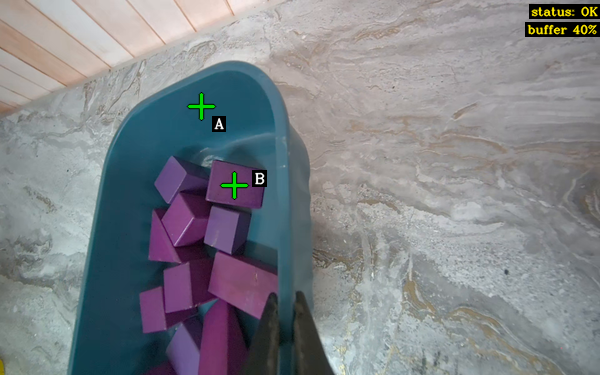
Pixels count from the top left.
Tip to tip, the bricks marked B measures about 4.2 cm.
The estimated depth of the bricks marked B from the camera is 16.3 cm.
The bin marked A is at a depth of 15.8 cm.
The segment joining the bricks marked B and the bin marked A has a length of 6.0 cm.
